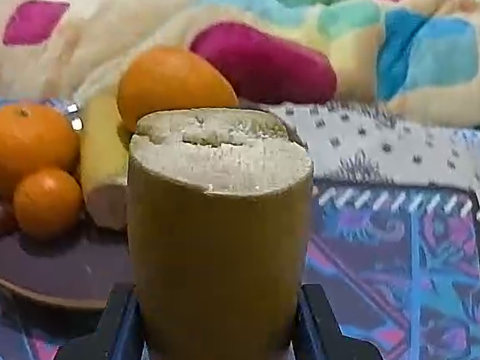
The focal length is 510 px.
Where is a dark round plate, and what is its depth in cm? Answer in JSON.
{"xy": [70, 271], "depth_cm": 23.2}
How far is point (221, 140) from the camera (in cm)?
9.6
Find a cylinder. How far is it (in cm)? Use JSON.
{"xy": [220, 182], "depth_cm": 8.4}
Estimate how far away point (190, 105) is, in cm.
24.5
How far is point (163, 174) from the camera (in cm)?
8.5
